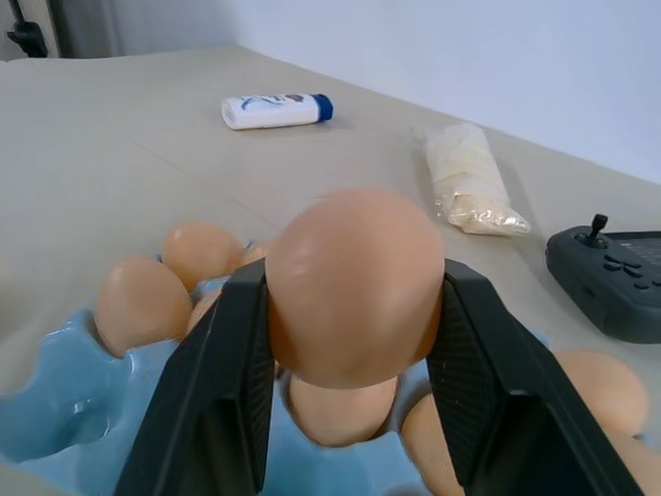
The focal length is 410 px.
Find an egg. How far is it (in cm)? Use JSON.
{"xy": [356, 266], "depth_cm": 7.3}
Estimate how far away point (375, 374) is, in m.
0.077
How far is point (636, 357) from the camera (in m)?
0.244
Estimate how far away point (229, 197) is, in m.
0.357
